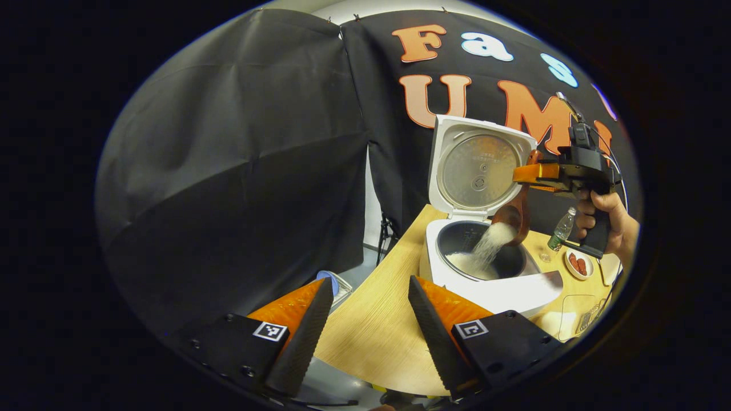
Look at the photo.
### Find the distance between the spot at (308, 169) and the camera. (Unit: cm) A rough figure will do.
63 centimeters

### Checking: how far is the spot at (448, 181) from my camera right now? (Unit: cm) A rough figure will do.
36 centimeters

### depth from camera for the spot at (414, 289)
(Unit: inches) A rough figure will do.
5 inches

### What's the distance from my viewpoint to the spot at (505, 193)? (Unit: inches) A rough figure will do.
14 inches

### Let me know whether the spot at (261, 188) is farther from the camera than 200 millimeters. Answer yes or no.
yes

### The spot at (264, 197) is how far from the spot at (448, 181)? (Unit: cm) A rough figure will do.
50 centimeters

